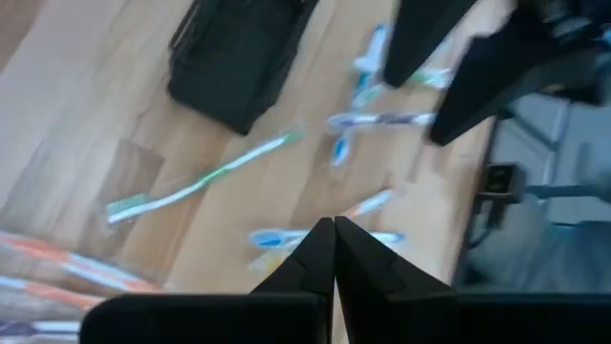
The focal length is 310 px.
Looking at this photo, what's the depth of the green toothbrush located at x=200, y=182? Answer: 281 mm
the depth at the spot at x=26, y=142? Answer: 233 mm
How far is the green toothbrush located at x=200, y=182 away from the spot at x=567, y=245? Answer: 846 mm
Measured from the camera, is the spot at x=558, y=127 farther than the spot at x=481, y=139? Answer yes or no. Answer: yes
Out of the spot at x=567, y=245 and the spot at x=351, y=187, which one is the farther away? Answer: the spot at x=567, y=245
What's the spatial distance between the spot at x=244, y=273 and the spot at x=367, y=318? Answer: 242 mm
